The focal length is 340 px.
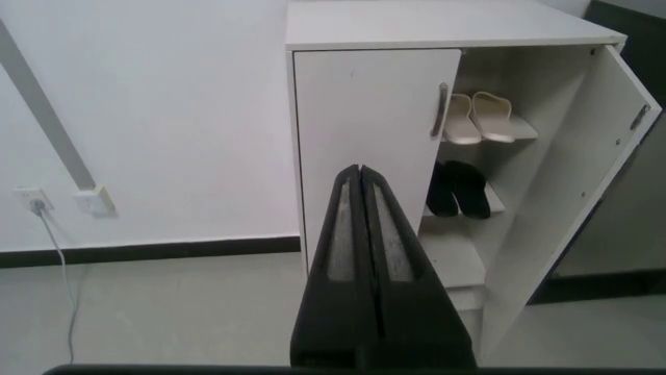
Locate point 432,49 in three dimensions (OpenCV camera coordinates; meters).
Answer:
(0.143, -0.205, 0.484)

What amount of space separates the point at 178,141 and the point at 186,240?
363 millimetres

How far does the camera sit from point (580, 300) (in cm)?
105.7

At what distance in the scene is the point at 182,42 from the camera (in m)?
0.705

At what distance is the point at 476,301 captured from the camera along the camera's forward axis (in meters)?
1.015

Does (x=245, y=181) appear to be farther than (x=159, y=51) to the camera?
Yes

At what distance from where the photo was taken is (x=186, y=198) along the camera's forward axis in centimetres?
96.9

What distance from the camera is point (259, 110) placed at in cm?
81.3

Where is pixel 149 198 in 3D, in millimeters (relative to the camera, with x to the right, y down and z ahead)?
(-512, 14, 956)

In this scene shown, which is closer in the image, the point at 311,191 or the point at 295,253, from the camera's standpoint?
the point at 311,191

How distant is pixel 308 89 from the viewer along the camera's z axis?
496mm

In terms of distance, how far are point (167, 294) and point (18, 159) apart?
51.5 cm

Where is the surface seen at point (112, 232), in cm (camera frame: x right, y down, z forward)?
(-66.0, 11.9, 102.6)

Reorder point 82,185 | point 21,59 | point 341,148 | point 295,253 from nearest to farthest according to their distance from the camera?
1. point 341,148
2. point 21,59
3. point 82,185
4. point 295,253

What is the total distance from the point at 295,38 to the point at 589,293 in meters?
1.143

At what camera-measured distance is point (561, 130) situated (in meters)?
0.629

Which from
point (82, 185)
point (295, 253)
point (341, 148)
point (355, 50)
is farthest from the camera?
point (295, 253)

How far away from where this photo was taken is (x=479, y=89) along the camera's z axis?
0.834 m

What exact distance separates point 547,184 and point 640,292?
0.752 meters

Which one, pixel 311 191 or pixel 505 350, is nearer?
pixel 311 191

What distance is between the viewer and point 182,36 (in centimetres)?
69.7

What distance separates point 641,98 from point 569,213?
0.749 ft

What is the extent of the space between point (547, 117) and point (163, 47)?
78.9 centimetres
